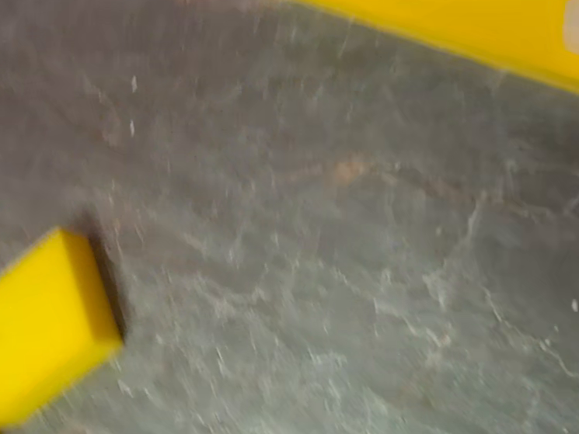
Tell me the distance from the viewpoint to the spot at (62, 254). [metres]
About 0.288 m from the camera.
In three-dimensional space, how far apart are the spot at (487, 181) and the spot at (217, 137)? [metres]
About 0.142 m.
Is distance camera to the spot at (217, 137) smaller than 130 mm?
No
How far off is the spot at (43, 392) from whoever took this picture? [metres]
It's 0.285 m away.
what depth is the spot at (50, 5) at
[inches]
It's roughly 14.9 in from the lens.
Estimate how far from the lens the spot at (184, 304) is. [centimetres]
Roughly 28.2 cm.
